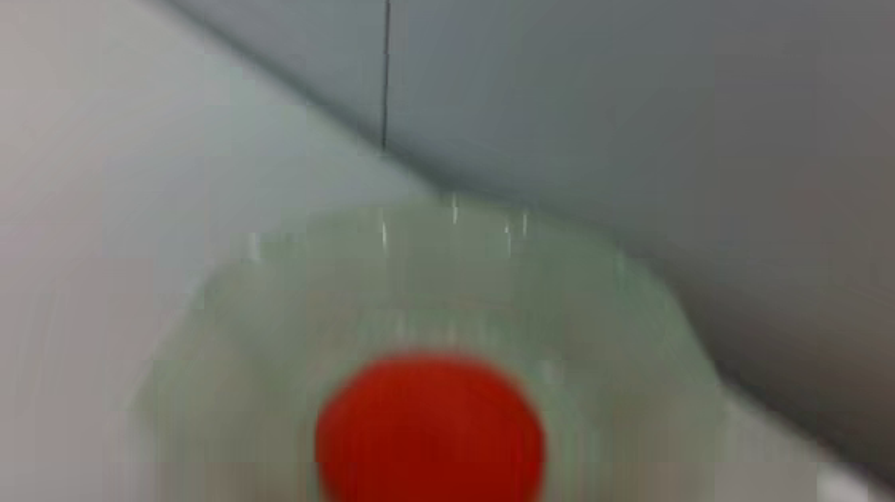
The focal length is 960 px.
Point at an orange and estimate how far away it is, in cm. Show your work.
Location: (428, 439)
Edge pixels: (315, 433), (544, 433)
Apparent size = 544 − 315 = 229 px
Real size ≈ 8.6 cm
Distance = focal length × real size / apparent size = 960 × 8.6 / 229 = 36.1 cm
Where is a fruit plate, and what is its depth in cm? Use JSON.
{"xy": [638, 306], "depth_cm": 42.8}
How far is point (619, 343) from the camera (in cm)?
42.6
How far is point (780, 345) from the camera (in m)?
0.480
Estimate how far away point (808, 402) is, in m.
0.484
